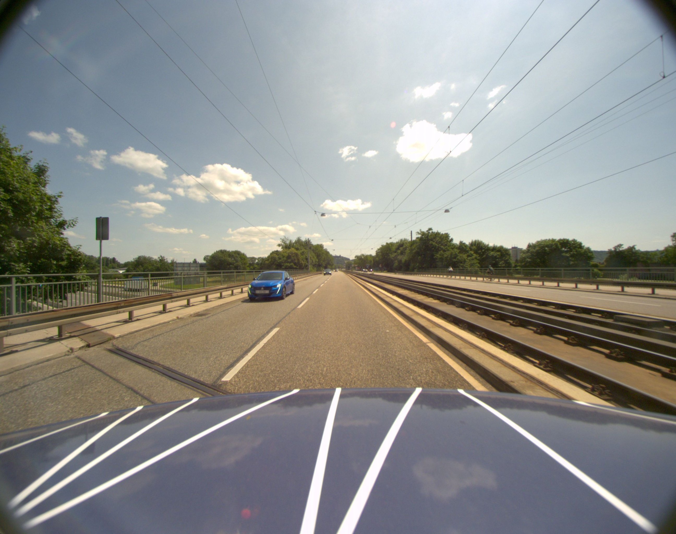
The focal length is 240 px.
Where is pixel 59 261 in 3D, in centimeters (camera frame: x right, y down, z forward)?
(-1225, -36, 1040)

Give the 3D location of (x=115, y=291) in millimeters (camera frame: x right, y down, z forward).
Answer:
(-9477, 938, 10049)

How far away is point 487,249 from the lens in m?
76.9

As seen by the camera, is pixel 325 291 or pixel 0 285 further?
pixel 325 291

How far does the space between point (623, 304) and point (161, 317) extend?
19.1 m

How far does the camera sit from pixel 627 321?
660cm

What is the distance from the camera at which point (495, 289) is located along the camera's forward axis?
18710 mm

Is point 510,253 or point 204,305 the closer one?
point 204,305

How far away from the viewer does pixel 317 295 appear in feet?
46.2

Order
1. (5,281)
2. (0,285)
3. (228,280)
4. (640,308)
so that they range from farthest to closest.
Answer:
(228,280) > (640,308) > (0,285) > (5,281)

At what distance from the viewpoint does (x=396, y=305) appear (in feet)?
31.7

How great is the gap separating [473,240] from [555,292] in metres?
69.8

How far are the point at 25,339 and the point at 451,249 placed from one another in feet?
193

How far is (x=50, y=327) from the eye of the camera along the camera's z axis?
4.77 metres

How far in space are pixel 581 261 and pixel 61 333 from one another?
94.9 metres

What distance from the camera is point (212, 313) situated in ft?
30.2

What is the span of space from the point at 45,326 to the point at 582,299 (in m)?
20.1

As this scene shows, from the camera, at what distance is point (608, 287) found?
14306 millimetres

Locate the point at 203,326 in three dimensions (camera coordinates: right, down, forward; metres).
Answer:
(-4.10, 1.70, 7.16)

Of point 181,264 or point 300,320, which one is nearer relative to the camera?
point 300,320

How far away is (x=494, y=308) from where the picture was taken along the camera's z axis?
899 cm

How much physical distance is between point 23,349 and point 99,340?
119 cm

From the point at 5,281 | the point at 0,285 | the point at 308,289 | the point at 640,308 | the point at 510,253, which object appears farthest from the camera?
the point at 510,253
